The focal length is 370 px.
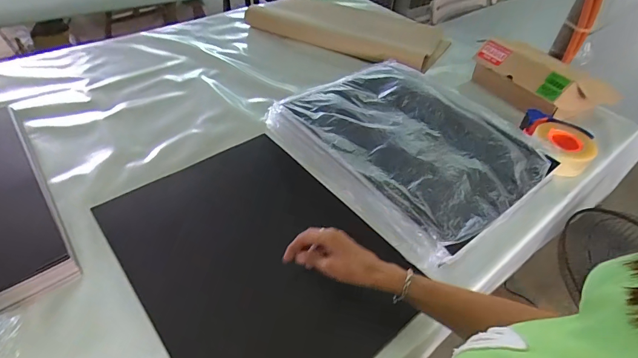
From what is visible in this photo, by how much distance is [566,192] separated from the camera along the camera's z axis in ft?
2.773

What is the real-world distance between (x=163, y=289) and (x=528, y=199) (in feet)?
2.277

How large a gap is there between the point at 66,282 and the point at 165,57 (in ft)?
2.566

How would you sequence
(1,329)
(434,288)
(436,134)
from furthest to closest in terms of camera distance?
(436,134)
(1,329)
(434,288)

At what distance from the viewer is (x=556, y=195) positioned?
832 mm

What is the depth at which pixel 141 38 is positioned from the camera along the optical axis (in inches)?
48.78

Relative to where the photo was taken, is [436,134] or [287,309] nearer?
[287,309]

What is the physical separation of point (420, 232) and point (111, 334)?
0.503 m

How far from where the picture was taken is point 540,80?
106.8cm

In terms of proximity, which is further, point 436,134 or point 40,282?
point 436,134

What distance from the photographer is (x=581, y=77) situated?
98.8 centimetres

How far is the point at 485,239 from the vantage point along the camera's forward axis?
644 millimetres

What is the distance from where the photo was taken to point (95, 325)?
1.741 ft

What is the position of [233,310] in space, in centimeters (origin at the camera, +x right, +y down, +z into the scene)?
(-13.5, 21.0, 58.8)

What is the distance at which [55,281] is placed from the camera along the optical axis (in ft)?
1.888

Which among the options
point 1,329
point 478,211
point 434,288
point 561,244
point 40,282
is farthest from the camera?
point 561,244

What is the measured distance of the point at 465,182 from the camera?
735mm

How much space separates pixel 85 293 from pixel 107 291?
1.31 inches

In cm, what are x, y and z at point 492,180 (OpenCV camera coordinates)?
(35.1, 0.3, 74.8)

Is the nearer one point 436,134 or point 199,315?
point 199,315

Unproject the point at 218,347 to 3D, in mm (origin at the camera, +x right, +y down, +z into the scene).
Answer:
(-155, 261, 573)

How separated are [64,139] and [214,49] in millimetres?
543

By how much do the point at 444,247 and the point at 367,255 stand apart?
0.189m
